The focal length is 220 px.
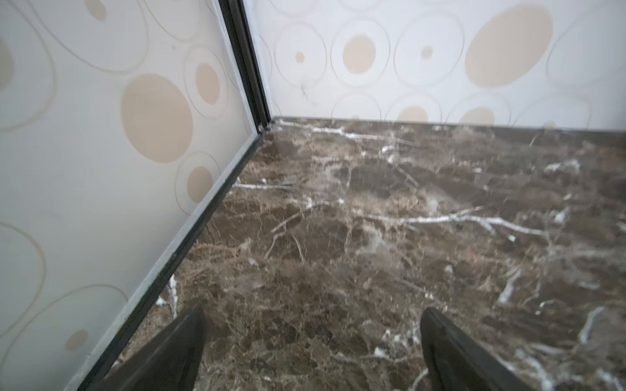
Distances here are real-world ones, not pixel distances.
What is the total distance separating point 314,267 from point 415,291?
101 millimetres

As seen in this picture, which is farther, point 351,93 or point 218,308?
point 351,93

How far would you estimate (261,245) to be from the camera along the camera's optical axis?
0.862 feet

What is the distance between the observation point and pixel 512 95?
1.229 ft

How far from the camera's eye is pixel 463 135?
0.36 meters

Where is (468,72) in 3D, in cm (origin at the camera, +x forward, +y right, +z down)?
(37.0, 26.7, -19.5)

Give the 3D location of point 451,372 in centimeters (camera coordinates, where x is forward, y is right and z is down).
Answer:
(7.7, 5.0, 5.8)

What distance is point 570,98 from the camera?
356mm

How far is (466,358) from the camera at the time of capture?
6.7cm

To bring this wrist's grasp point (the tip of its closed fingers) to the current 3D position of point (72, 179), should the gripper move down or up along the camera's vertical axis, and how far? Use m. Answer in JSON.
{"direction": "up", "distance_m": 0.065}

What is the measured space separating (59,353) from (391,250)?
0.35m

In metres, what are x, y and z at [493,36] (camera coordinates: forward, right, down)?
(0.332, 0.278, -0.226)

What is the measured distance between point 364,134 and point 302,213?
0.650 feet

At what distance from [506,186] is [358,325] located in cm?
25.8

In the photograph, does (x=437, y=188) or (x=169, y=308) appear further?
(x=437, y=188)

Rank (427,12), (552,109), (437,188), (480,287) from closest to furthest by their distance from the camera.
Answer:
(480,287)
(437,188)
(427,12)
(552,109)

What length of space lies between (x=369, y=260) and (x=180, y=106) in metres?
0.32

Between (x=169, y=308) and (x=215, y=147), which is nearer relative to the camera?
(x=169, y=308)

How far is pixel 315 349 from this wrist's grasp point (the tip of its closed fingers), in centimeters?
11.9

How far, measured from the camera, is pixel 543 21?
12.16 inches

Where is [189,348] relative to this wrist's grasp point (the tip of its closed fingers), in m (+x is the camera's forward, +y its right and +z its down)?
(-0.011, -0.047, 0.005)

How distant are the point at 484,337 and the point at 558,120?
0.42m

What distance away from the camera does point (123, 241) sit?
0.855 feet

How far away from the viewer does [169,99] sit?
0.982 ft

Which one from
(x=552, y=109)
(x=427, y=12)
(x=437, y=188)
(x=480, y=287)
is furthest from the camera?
(x=552, y=109)

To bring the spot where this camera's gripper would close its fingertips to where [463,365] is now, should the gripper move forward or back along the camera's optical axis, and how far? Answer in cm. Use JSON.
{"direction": "back", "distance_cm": 2.7}

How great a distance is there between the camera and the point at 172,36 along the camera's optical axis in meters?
0.29
